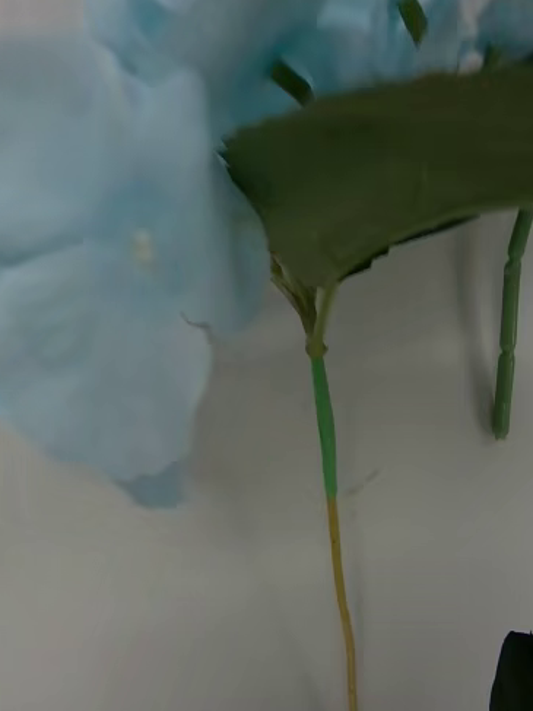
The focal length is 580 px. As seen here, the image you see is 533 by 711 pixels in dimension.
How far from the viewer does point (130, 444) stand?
194 mm

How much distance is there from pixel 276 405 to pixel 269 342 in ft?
0.074

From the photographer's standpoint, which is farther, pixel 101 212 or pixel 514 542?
pixel 514 542

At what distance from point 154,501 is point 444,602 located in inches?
4.60

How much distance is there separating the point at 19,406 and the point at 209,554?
0.274 ft

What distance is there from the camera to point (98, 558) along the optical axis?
197mm

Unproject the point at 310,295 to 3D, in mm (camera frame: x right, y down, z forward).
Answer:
(15, -21, 202)

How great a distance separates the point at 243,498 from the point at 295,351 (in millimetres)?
56

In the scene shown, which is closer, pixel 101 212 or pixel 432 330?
pixel 101 212

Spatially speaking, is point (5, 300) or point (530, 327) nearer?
point (5, 300)

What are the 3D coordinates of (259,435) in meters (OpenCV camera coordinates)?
(-0.003, 0.029, 0.203)

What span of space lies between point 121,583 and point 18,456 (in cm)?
5.8

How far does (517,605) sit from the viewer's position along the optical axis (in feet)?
0.728

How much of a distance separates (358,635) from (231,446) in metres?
0.088

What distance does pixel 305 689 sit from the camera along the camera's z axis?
8.30 inches

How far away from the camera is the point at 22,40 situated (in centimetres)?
18.0

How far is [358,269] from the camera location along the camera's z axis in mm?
199

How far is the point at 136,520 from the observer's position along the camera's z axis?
19.8 cm

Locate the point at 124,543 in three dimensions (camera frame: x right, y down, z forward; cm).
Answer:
(-5.0, 6.6, 19.8)

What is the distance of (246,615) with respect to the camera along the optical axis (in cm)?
20.6

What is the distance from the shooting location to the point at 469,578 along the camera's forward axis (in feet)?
0.716
